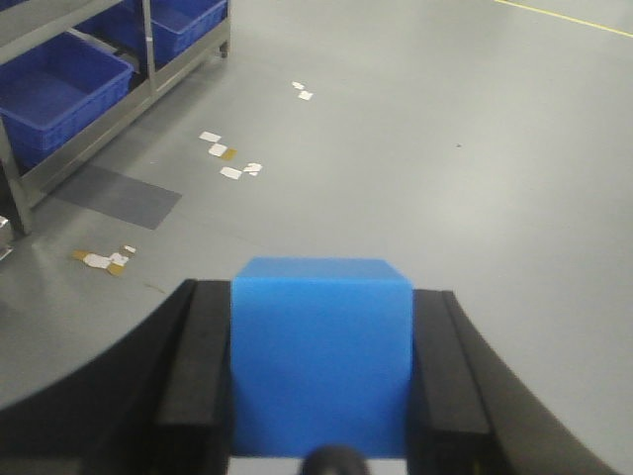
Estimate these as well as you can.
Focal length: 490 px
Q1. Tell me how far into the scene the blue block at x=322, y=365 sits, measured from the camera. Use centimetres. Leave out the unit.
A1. 10.2

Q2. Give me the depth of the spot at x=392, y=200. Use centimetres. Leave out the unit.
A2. 161.6

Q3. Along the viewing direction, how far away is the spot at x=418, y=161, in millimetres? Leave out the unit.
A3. 1793

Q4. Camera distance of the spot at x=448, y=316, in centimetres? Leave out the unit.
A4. 10.7

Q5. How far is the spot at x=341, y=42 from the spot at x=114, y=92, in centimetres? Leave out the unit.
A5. 133.0

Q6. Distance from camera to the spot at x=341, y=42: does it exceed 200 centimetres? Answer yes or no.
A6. yes

